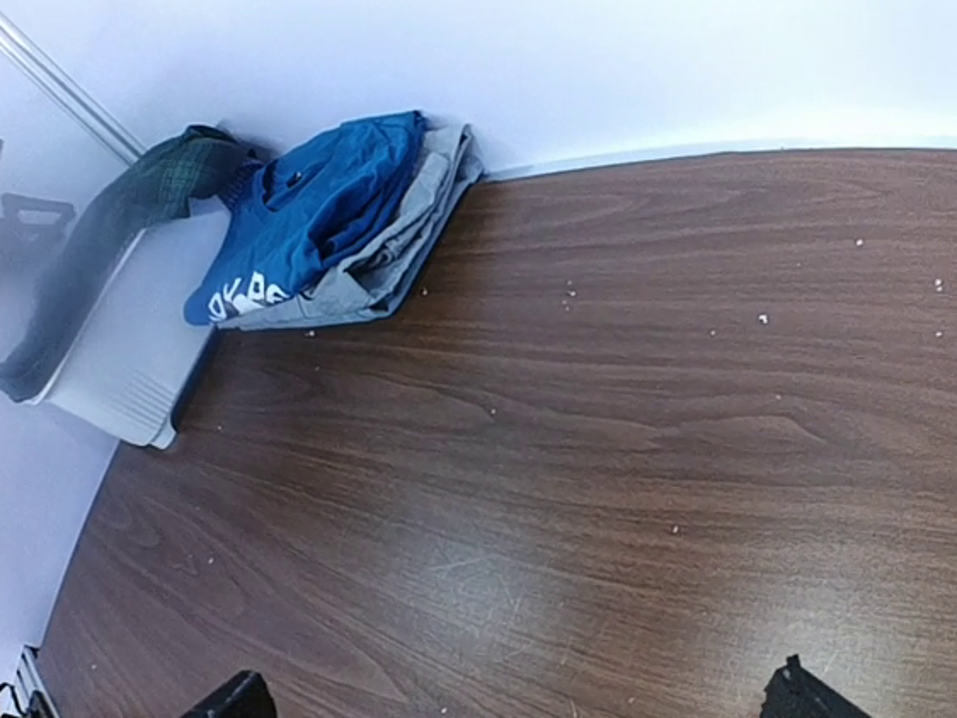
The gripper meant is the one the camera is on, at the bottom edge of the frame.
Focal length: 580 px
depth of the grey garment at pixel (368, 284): 460 mm
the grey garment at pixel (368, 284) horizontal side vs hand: left
